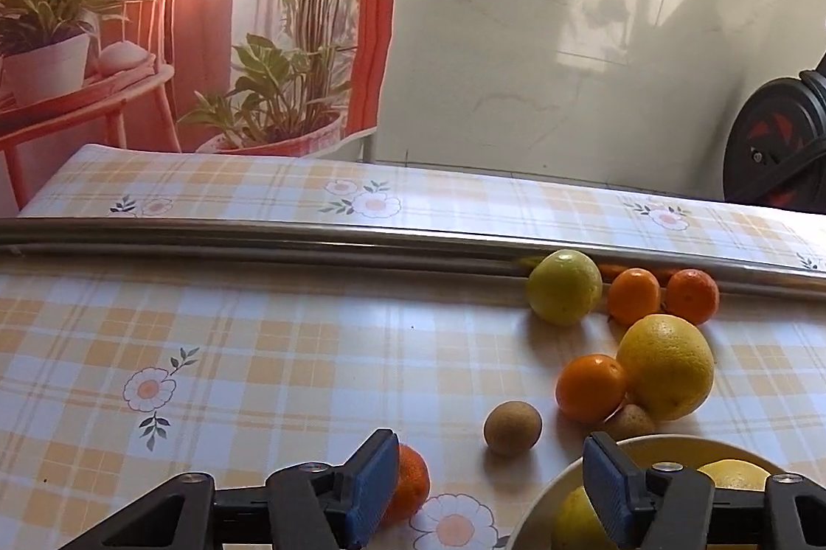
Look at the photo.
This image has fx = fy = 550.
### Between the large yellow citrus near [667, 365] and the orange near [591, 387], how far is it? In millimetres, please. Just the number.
43

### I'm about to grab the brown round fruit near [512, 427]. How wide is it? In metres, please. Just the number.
0.03

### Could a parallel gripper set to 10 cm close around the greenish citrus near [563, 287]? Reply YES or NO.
YES.

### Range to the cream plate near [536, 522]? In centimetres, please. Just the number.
22

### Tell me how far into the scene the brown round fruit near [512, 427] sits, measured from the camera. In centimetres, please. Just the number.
27

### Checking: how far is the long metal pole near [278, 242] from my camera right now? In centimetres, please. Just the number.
34

